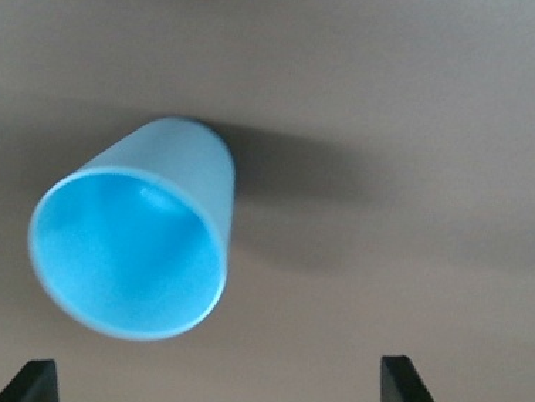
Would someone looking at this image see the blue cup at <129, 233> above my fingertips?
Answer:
Yes.
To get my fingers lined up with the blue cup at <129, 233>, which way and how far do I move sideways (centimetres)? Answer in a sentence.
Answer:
The arm's lateral step to align the jaws with the blue cup at <129, 233> is 5.2 centimetres left.
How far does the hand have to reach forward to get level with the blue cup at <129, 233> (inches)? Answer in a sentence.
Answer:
Along where the gripper points, the separation between its tips and the blue cup at <129, 233> is 4.4 inches.
